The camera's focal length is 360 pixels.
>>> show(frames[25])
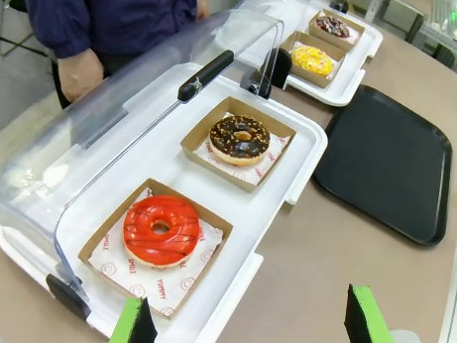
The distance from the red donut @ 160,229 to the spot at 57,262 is 15.2 centimeters.
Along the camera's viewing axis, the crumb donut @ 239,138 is 54.1 centimeters out.
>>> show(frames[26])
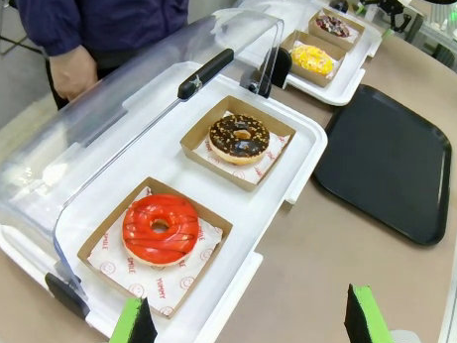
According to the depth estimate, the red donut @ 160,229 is 42.6 centimeters from the camera.
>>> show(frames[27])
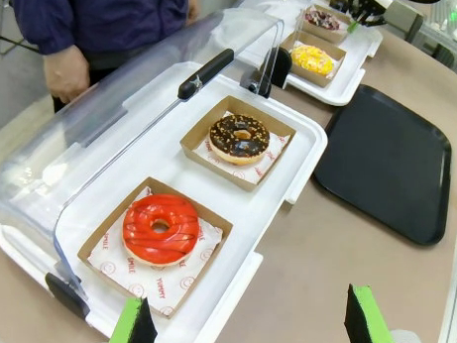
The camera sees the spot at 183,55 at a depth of 40.2 centimeters.
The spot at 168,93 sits 36.1 centimeters from the camera.
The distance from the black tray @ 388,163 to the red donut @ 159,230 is 43.3 centimeters.
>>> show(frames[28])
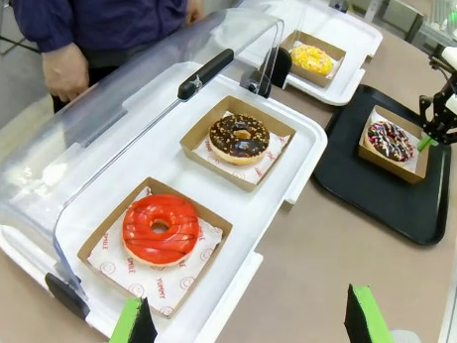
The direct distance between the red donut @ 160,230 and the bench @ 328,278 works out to 22.7 centimeters.
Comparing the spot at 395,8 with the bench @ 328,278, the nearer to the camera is the bench @ 328,278.
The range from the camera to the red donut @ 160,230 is 42.5 centimeters.
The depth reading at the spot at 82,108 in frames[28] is 33.0 centimeters.
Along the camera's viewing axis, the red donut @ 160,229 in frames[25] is 42.8 centimeters out.
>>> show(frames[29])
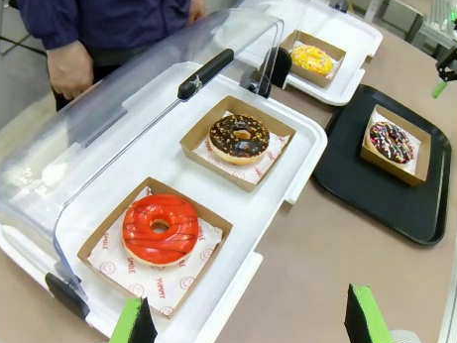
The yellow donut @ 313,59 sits 71.5 centimeters from the camera.
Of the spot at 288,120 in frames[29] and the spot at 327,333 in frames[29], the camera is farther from the spot at 288,120 in frames[29].
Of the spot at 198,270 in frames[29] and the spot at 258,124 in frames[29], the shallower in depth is the spot at 198,270 in frames[29].
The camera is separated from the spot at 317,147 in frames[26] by 57.0 centimeters.
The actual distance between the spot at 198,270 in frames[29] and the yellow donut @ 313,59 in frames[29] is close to 50.6 centimeters.
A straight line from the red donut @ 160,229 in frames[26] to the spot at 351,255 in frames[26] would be 26.6 centimeters long.
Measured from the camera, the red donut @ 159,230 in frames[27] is 42.4 centimeters away.
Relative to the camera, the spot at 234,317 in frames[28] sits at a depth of 39.6 centimeters.
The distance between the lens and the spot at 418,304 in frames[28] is 44.6 centimeters.
